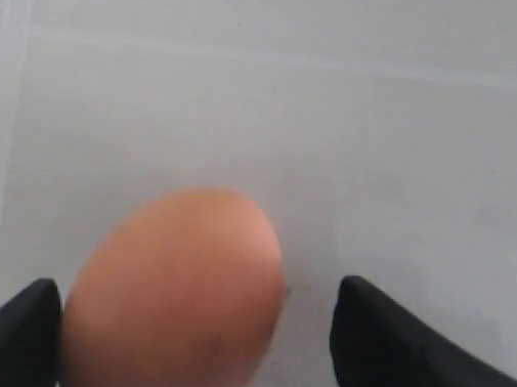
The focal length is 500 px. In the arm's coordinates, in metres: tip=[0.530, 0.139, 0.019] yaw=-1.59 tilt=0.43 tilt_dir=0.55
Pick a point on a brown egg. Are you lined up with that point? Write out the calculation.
Brown egg: pixel (174, 303)
Where the gripper would land: (201, 314)
Offset right in the picture ≈ 0.000 m
Offset up in the picture ≈ 0.008 m
Picture right, in the arm's axes = (cos(yaw), sin(yaw)) = (cos(-1.59), sin(-1.59)) = (-0.019, -1.000)
Picture up, in the arm's axes = (-sin(yaw), cos(yaw)) = (1.000, -0.019)
Move = offset right × picture right + offset up × picture up = 0.000 × (-0.019, -1.000) + 0.008 × (1.000, -0.019) = (0.008, 0.000) m
Goal = tip + move = (0.530, 0.139) + (0.008, 0.000) = (0.538, 0.139) m
Distance to move = √(0.008² + 0.000²) = 0.008 m
Lined up (within 0.02 m)? 0.008 < 0.02, so yes
